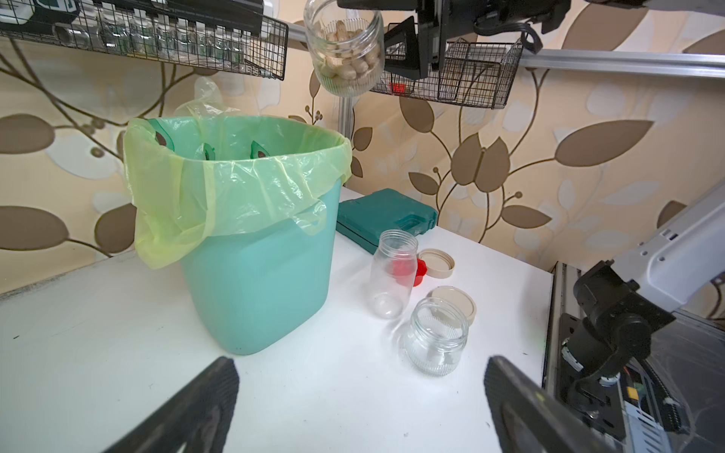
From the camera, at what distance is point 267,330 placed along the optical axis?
0.34 metres

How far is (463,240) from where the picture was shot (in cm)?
67.8

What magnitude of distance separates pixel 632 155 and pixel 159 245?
0.81 m

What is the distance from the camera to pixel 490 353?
394 mm

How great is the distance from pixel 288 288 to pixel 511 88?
614 millimetres

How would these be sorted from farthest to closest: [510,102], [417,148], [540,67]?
[417,148]
[510,102]
[540,67]

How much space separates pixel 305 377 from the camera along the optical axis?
1.090 ft

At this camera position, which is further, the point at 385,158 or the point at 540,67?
the point at 385,158

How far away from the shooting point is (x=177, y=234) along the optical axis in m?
0.24

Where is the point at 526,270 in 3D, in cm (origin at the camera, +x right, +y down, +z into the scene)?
(38.6, 9.8, 59.1)

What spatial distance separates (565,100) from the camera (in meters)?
0.55

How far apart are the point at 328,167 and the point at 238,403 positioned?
0.28 metres

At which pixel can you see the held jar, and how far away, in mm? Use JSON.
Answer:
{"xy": [346, 46], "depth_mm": 257}

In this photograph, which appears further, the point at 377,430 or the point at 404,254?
the point at 404,254

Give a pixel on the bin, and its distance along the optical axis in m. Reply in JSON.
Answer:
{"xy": [255, 282], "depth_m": 0.288}

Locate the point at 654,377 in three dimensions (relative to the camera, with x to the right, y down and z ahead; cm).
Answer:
(43.6, 21.2, 37.4)

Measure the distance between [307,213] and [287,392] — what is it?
0.721 feet

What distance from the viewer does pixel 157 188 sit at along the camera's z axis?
23.1 cm

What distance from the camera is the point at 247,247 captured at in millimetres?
259
